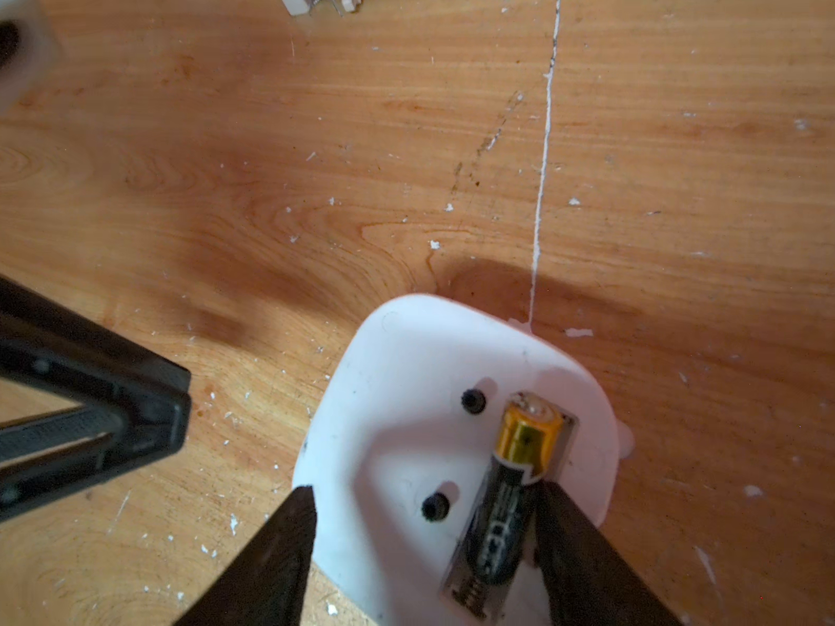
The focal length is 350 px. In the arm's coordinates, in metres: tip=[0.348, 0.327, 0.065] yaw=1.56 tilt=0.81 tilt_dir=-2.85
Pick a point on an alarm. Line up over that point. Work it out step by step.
Alarm: at (415, 388)
Spot straight below the gripper: (434, 502)
Error right in the picture: about -0.006 m
Error up in the picture: about 0.029 m
Picture right, in the arm's axes = (cos(yaw), sin(yaw)) = (cos(1.56), sin(1.56)) = (0.011, 1.000)
Picture up, in the arm's axes = (-sin(yaw), cos(yaw)) = (-1.000, 0.011)
Move = error right * picture right + error up * picture up = -0.006 * (0.011, 1.000) + 0.029 * (-1.000, 0.011) = (-0.029, -0.006) m
Target = tip + move = (0.348, 0.327) + (-0.029, -0.006) = (0.319, 0.321) m
Length of the move = sqrt((-0.029)^2 + (-0.006)^2) = 0.030 m
Lined up before the move (within 0.02 m)? 0.030 >= 0.02, so no
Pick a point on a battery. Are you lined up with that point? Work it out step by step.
Battery: at (512, 487)
Spot straight below the gripper: (434, 502)
Error right in the picture: about 0.023 m
Error up in the picture: about 0.005 m
Picture right, in the arm's axes = (cos(yaw), sin(yaw)) = (cos(1.56), sin(1.56)) = (0.011, 1.000)
Picture up, in the arm's axes = (-sin(yaw), cos(yaw)) = (-1.000, 0.011)
Move = error right * picture right + error up * picture up = 0.023 * (0.011, 1.000) + 0.005 * (-1.000, 0.011) = (-0.005, 0.023) m
Target = tip + move = (0.348, 0.327) + (-0.005, 0.023) = (0.343, 0.350) m
Length of the move = sqrt((-0.005)^2 + 0.023^2) = 0.024 m
Lined up (within 0.02 m)? 0.024 >= 0.02, so no
